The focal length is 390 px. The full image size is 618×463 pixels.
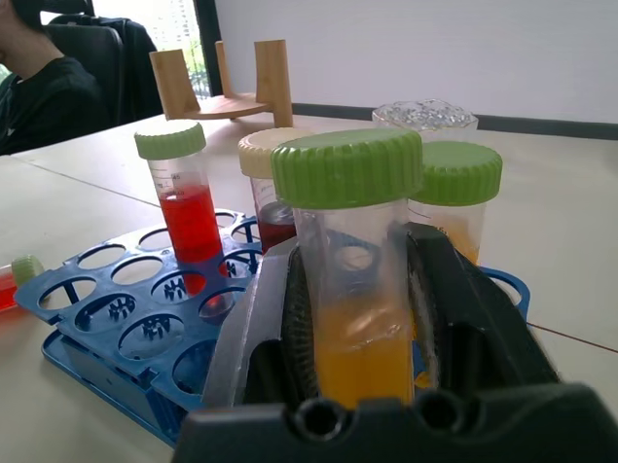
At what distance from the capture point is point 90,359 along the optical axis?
0.545ft

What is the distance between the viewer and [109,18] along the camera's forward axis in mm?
1042

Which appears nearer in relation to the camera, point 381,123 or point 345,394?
point 345,394

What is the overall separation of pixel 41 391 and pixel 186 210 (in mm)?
121

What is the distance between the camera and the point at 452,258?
7.8cm

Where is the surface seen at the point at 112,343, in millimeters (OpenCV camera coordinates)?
(-82, 47, 157)

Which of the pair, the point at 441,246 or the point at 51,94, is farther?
the point at 51,94

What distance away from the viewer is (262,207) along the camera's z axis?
174mm

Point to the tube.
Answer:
(355, 279)

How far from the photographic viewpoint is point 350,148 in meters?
0.073

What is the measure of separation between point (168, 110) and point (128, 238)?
43.8 centimetres

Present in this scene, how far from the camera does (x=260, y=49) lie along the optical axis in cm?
59.4

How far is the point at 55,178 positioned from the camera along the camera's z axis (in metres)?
0.504

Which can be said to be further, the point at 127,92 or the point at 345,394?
the point at 127,92

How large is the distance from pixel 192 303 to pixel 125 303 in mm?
37

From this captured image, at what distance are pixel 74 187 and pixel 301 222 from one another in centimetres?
49.4

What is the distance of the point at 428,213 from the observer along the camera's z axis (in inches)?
5.34

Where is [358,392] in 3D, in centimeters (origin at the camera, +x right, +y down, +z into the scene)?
(1.3, 4.2, 9.9)
